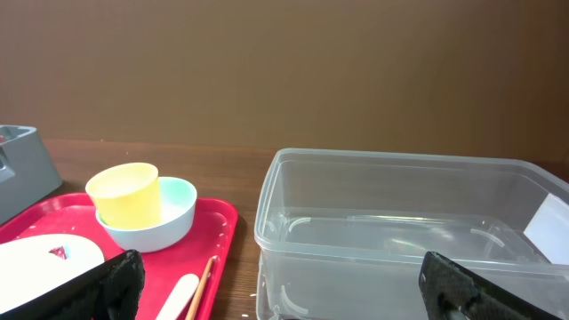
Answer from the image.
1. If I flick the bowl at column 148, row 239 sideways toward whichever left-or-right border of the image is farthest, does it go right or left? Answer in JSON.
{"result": "right"}
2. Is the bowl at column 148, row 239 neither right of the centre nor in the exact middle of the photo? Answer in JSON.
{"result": "yes"}
